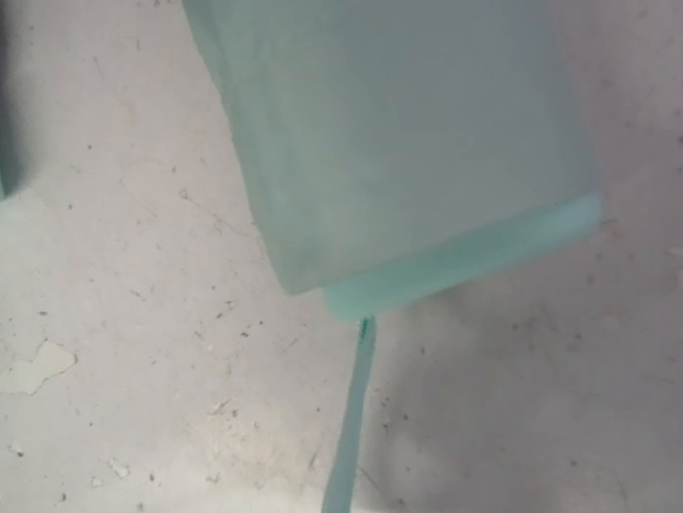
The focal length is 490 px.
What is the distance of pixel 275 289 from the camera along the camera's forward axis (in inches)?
5.15

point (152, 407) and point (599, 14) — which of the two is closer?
point (599, 14)

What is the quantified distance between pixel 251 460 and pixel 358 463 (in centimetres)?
3.1

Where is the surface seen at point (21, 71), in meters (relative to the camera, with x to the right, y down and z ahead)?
(-0.098, -0.052, 0.146)

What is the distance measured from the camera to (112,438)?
0.14 metres

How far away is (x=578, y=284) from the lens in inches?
4.55

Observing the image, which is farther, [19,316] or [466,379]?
[19,316]

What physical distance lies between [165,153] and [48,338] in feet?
0.22

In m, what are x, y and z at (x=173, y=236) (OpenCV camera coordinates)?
(-0.048, -0.005, 0.137)

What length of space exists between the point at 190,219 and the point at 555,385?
101 millimetres

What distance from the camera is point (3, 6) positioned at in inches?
5.78

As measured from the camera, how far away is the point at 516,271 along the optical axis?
0.388 ft

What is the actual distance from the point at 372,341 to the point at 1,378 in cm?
12.3

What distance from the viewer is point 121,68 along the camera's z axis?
0.456 ft

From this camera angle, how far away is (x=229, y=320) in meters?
0.13

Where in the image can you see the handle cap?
(455, 257)

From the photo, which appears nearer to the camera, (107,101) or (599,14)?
(599,14)

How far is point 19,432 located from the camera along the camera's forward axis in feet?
0.50
